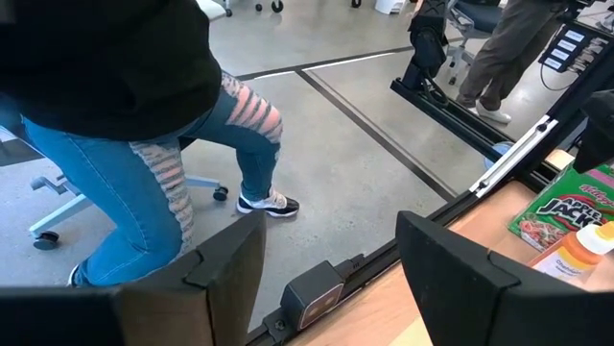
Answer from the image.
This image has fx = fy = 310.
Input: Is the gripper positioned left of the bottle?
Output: Yes
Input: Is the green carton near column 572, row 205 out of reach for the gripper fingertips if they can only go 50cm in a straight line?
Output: No
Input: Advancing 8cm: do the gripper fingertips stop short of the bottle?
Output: Yes
